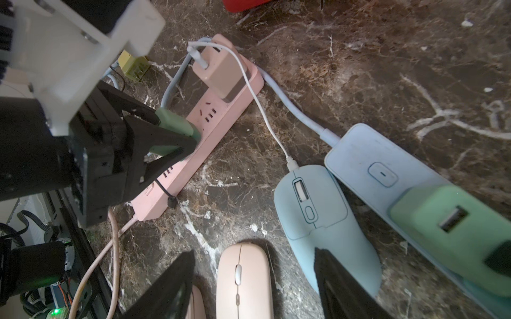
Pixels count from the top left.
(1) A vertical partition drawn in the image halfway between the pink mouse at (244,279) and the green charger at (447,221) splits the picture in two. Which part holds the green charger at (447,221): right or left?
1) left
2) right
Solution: 2
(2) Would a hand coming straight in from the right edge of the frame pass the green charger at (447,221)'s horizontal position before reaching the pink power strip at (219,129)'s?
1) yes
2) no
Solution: 1
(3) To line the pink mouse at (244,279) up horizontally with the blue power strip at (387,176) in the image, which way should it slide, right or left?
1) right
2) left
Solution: 1
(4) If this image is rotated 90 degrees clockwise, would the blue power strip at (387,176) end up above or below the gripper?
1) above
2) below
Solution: 2
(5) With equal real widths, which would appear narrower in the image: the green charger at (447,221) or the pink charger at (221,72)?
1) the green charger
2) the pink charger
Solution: 2
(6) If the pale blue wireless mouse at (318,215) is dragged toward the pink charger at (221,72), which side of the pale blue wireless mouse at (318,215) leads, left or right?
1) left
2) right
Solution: 1
